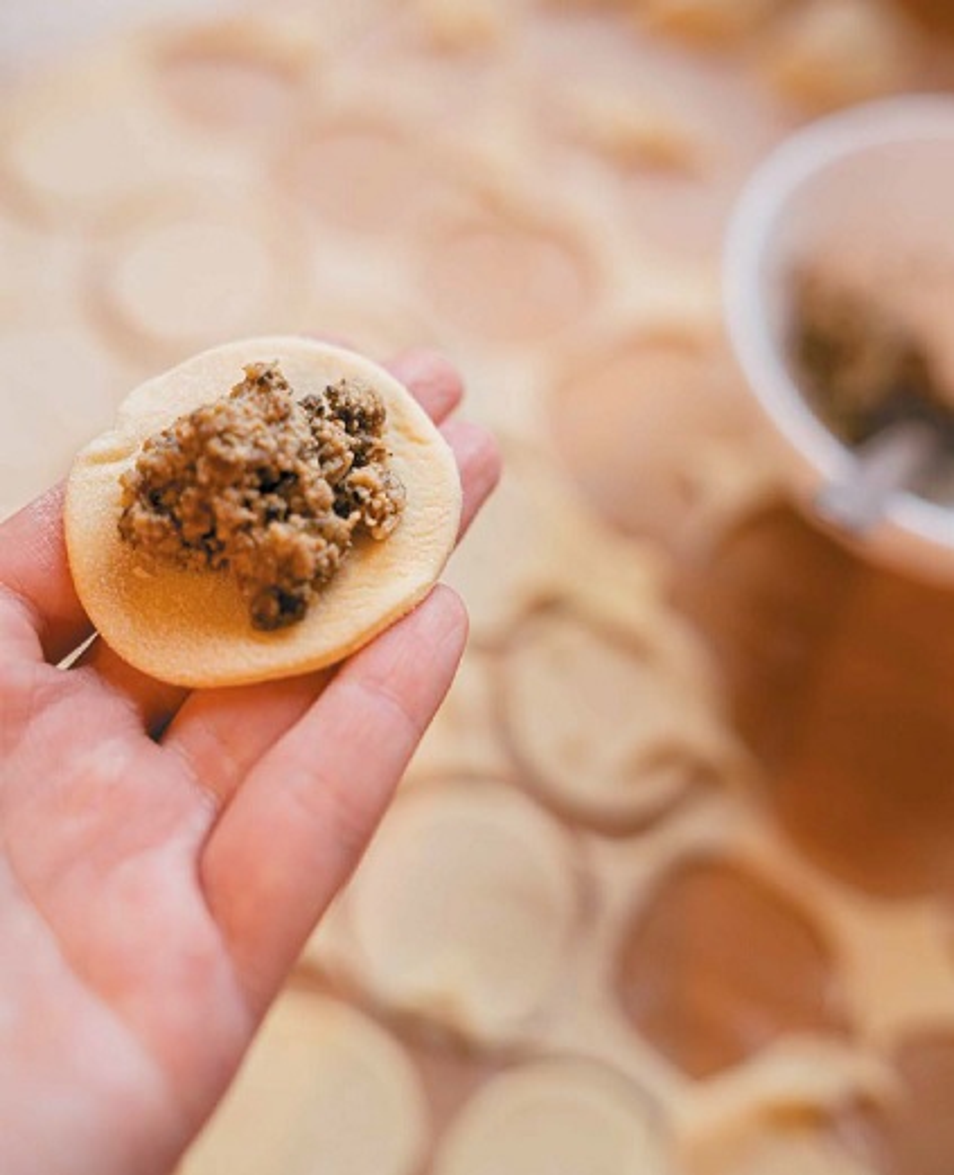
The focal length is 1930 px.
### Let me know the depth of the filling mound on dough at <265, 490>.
roughly 321 mm

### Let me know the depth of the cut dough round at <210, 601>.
roughly 329 mm

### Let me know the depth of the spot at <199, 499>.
roughly 318 mm

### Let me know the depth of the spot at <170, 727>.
roughly 328 mm

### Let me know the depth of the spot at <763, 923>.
roughly 394 mm

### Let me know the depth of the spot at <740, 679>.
roughly 423 mm

